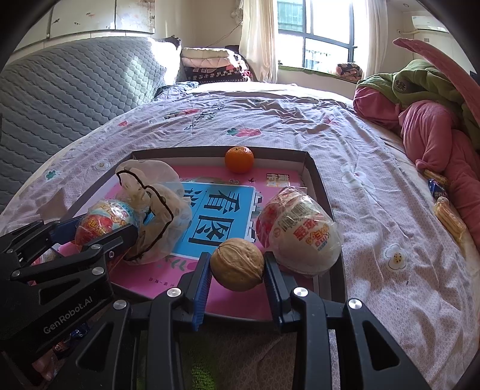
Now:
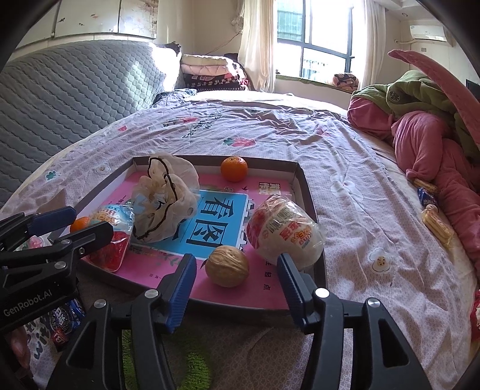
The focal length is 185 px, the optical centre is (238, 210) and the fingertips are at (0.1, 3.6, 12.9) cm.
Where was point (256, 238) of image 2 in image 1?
[266, 235]
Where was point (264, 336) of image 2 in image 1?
[275, 345]
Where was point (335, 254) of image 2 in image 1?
[352, 253]
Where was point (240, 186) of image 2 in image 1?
[246, 177]
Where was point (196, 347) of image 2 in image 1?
[202, 359]
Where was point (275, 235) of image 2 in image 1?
[288, 234]
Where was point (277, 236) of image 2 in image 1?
[291, 235]
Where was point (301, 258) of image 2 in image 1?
[315, 261]
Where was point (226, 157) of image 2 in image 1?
[230, 147]
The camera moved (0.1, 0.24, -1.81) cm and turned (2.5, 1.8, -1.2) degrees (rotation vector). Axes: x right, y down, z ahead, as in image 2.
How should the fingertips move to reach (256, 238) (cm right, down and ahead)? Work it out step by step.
Match in image 1: (266, 235)
Lens distortion: small
Without the rotation = (266, 235) rotated by (-2.5, -1.8, 1.2) degrees = (260, 244)
Shift in y = 244 - 238 = 6 px, too small to triangulate
Depth ≈ 14.7 cm
Right of the camera = (x - centre x) * depth / focal length = (256 - 238) * 14.7 / 185 = 1.4 cm
Down from the camera = (y - centre y) * depth / focal length = (238 - 210) * 14.7 / 185 = 2.2 cm
From the fingertips = (right, down, depth) - fingertips = (1.4, 2.2, 14.7) - (0.1, 3.6, 12.9) = (1.3, -1.4, 1.8) cm
Between the fingers? no
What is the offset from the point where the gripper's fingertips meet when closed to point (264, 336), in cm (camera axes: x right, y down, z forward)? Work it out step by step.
Match in image 1: (275, 345)
Lens distortion: too large to triangulate
Depth ≈ 11.4 cm
Right of the camera ≈ 2.0 cm
Down from the camera ≈ 9.5 cm
From the fingertips = (right, down, depth) - fingertips = (2.0, 9.5, 11.4) - (0.1, 3.6, 12.9) = (1.9, 5.9, -1.5) cm
Between the fingers? no
